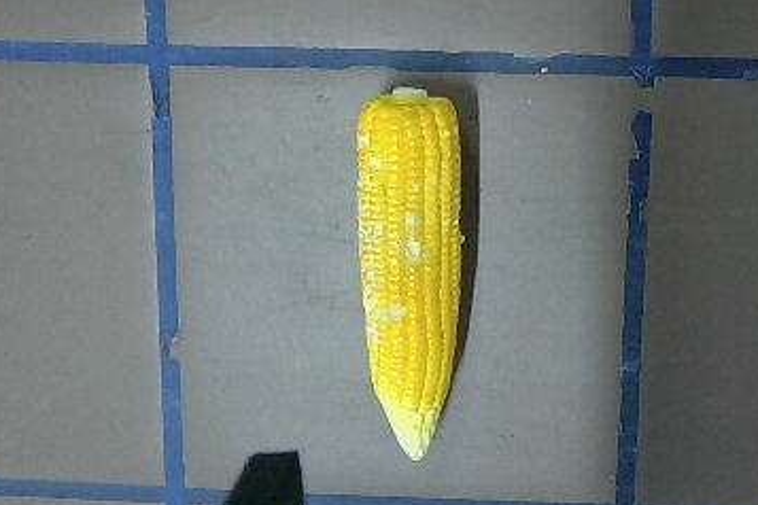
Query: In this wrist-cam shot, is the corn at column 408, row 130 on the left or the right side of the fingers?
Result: left
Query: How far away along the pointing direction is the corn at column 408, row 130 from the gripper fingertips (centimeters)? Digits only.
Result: 28.2
